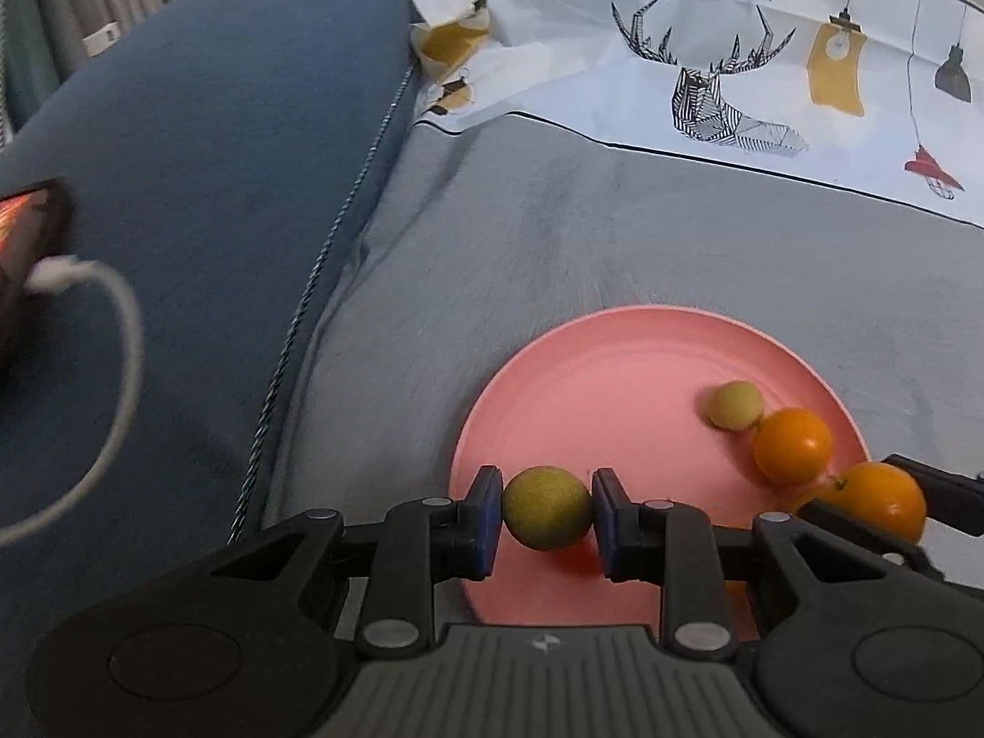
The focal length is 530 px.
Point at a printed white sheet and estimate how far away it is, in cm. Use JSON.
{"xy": [743, 53], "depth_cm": 43.0}
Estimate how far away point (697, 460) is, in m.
0.241
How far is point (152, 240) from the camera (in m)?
0.143
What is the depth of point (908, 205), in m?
0.376
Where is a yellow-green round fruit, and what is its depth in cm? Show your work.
Pixel: (547, 508)
Opposite edges: (547, 465), (547, 551)
Size in pixels = 551 - 465 = 86 px
True size ≈ 2.3 cm
Depth = focal length * true size / size in pixels = 530 * 2.3 / 86 = 14.2 cm
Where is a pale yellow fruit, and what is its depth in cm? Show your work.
Pixel: (736, 404)
Opposite edges: (733, 381), (733, 432)
Size in pixels = 432 - 381 = 51 px
True size ≈ 2.5 cm
Depth = focal length * true size / size in pixels = 530 * 2.5 / 51 = 26.0 cm
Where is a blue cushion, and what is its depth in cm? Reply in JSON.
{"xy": [208, 160], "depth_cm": 17.3}
